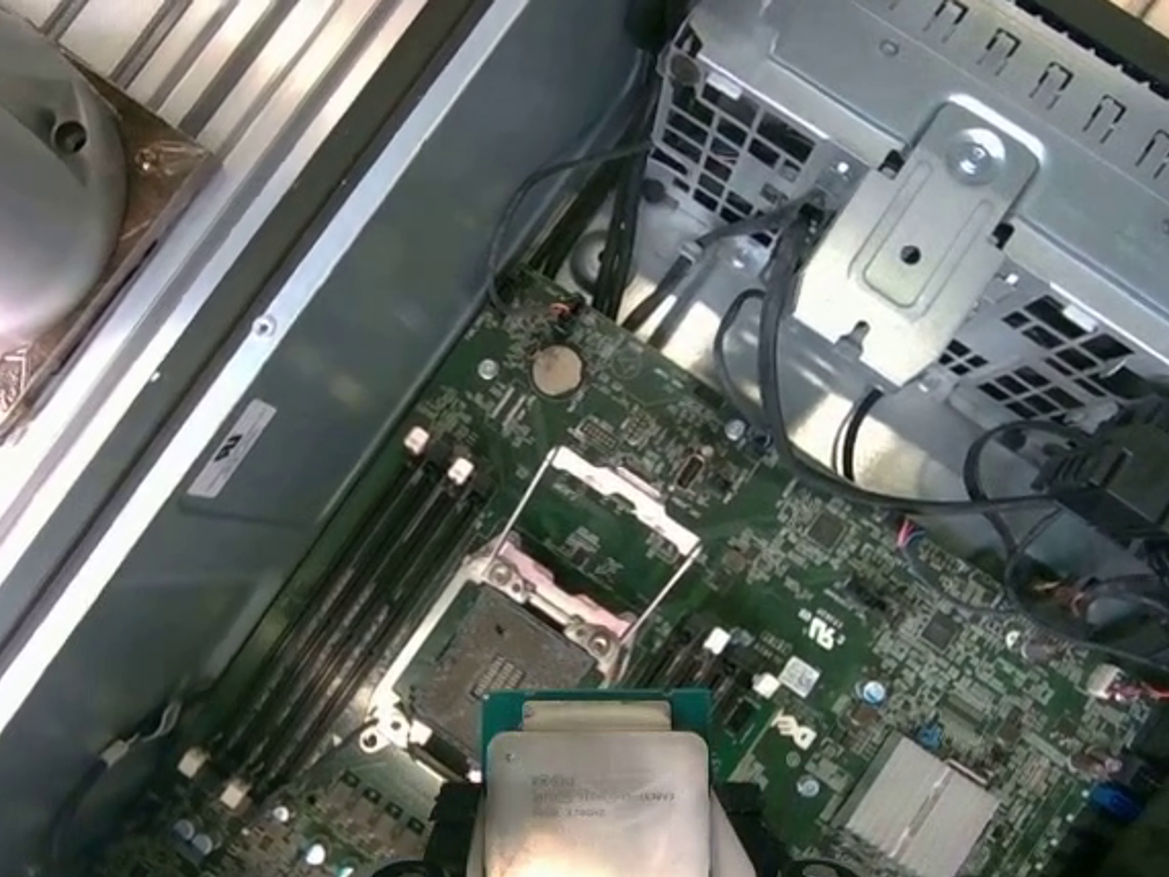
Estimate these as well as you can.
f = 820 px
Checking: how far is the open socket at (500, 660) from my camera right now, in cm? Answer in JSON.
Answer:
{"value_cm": 31.5}
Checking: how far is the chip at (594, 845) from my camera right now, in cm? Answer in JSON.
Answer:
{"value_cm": 15.4}
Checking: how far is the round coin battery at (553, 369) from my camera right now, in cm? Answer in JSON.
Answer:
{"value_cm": 32.0}
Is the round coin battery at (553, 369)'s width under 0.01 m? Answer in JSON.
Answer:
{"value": false}
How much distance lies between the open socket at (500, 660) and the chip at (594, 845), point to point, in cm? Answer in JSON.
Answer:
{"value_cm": 16.4}
